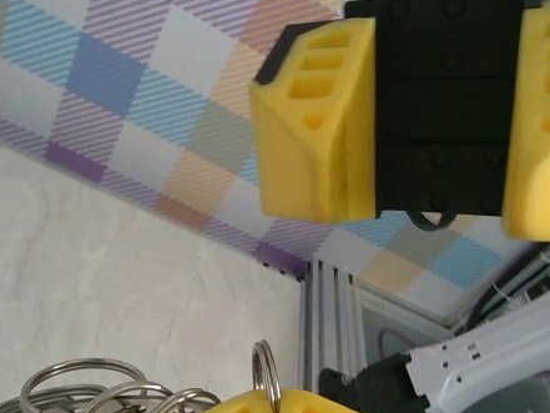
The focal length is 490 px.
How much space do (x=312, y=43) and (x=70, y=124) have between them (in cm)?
64.4

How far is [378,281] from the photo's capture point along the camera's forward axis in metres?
0.829

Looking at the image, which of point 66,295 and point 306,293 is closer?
point 66,295

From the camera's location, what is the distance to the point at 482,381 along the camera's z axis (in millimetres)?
437

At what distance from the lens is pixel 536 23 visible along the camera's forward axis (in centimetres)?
11.3

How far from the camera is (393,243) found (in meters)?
0.783

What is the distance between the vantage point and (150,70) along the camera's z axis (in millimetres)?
646

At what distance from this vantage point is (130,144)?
27.90 inches

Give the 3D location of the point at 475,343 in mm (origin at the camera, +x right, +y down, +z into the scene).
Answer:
(188, 128, 450)

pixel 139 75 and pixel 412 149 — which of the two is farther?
pixel 139 75

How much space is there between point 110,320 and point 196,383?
118 mm

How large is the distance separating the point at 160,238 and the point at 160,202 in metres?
0.116

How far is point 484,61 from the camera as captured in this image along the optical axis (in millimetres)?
144

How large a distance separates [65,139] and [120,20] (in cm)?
20.0

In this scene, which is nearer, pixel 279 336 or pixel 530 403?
pixel 279 336

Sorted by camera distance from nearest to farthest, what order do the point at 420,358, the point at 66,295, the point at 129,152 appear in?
the point at 420,358, the point at 66,295, the point at 129,152

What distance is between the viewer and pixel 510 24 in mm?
139

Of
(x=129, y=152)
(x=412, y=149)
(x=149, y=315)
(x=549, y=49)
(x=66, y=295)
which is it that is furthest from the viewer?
(x=129, y=152)

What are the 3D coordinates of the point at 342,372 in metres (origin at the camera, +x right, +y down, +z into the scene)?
(0.090, 0.222, 0.645)

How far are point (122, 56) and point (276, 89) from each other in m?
0.581

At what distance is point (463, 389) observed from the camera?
44.1 centimetres

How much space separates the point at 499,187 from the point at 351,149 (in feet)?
0.222

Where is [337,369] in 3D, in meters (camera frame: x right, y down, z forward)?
(0.084, 0.219, 0.646)
